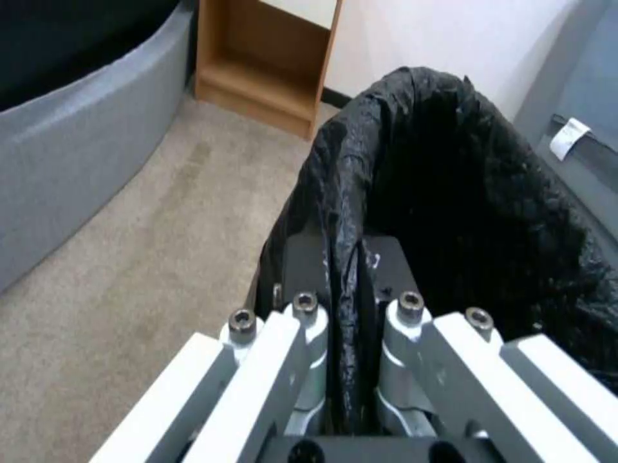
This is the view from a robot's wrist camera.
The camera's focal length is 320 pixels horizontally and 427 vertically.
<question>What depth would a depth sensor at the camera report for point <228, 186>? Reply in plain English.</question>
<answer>Depth: 79.4 centimetres.</answer>
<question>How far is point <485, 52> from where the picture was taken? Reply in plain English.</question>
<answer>I'd say 121.4 centimetres.</answer>
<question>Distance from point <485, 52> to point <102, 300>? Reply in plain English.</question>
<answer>Best guess: 137.9 centimetres.</answer>
